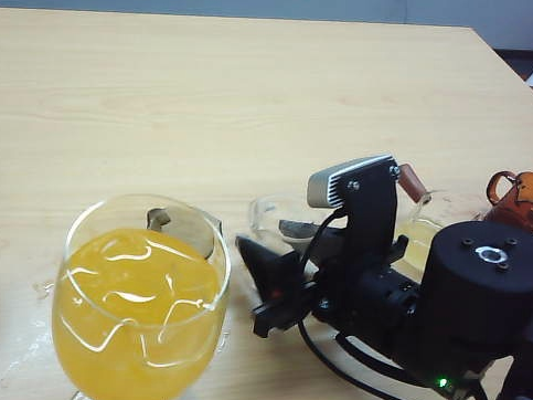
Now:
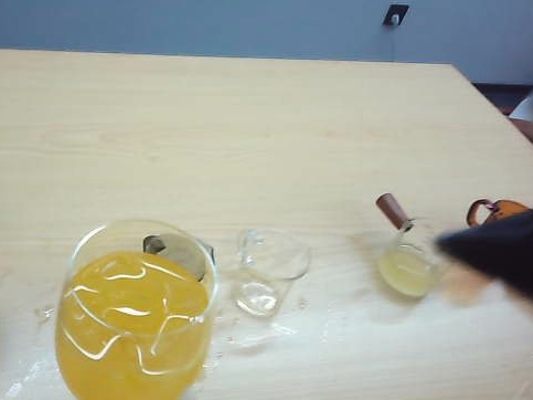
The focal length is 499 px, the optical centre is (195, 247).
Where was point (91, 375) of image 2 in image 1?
[91, 366]
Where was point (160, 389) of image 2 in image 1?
[167, 381]
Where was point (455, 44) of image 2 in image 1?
[471, 7]
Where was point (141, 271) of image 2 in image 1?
[145, 250]
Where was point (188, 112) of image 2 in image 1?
[194, 75]
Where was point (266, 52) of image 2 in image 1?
[275, 13]
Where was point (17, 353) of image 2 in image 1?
[15, 330]
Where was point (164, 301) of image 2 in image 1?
[171, 284]
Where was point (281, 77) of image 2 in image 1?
[294, 39]
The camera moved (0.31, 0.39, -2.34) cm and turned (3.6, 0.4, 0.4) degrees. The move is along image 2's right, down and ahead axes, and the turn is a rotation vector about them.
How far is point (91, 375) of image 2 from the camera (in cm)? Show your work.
In image 1: (91, 366)
Lens distortion: small
Without the rotation = (91, 366) rotated by (-3.6, -0.4, -0.4) degrees = (86, 401)
Shift in y = 401 - 375 = 26 px
Pixels from centre = 401 - 247 = 154 px
Depth = (focal length * move down - pixels from centre * move ahead) / shift = (499 * 0.39 - 154 * (-2.34)) / 26 = (194.61 - (-360.36)) / 26 = 554.97 / 26 = 21.3 cm
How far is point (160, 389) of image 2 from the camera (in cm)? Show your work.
In image 1: (167, 381)
Lens distortion: small
Without the rotation = (167, 381) rotated by (-3.6, -0.4, -0.4) degrees = (164, 416)
Shift in y = 416 - 389 = 27 px
Pixels from centre = 416 - 247 = 169 px
Depth = (focal length * move down - pixels from centre * move ahead) / shift = (499 * 0.39 - 169 * (-2.34)) / 27 = (194.61 - (-395.46)) / 27 = 590.07 / 27 = 21.9 cm
